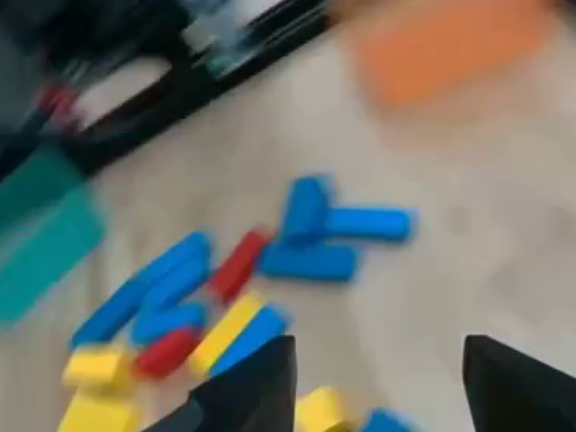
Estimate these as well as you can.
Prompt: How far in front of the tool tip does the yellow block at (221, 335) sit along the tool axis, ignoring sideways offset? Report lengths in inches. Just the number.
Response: 11.4

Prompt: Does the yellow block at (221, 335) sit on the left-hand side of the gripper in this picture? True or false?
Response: True.

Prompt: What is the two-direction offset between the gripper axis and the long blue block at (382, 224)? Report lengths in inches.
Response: right 1.1, then down 2.4

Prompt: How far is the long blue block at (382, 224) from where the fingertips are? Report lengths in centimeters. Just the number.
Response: 32.2

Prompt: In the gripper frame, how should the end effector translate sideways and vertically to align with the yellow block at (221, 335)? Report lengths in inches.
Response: left 4.3, then down 6.0

